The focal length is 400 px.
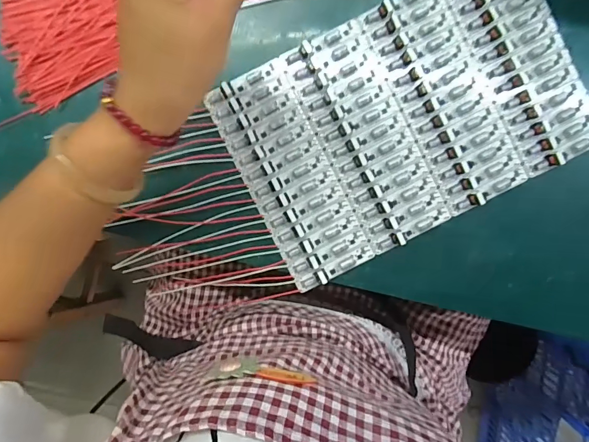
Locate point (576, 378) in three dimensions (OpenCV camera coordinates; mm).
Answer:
(555, 311, 830)

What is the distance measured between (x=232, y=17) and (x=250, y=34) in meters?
0.146

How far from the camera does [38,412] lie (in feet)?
0.808

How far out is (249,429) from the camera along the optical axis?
0.208 metres

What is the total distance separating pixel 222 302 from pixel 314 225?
17.8 centimetres

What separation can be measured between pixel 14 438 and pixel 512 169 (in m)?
0.414

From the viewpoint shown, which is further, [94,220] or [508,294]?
[508,294]

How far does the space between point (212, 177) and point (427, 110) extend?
0.638 ft

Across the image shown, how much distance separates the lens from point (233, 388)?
241 millimetres

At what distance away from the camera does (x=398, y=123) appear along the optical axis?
353mm

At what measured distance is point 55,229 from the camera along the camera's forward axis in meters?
0.241

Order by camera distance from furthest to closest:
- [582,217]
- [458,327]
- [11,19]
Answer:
[458,327] > [582,217] > [11,19]

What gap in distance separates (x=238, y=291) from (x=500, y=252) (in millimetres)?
279

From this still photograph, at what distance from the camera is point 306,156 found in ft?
1.147

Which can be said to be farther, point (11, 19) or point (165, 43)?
point (11, 19)

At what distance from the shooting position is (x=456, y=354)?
503 millimetres

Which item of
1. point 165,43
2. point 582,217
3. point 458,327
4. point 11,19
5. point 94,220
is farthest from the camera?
point 458,327

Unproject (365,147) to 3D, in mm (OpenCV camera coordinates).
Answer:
(61, -64, 352)

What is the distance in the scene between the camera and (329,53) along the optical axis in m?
0.346

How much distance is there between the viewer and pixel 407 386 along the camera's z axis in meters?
0.428

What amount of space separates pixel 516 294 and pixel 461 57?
0.220m

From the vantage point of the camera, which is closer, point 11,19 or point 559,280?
point 11,19

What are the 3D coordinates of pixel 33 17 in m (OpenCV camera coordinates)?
(-0.220, -0.171, 0.321)
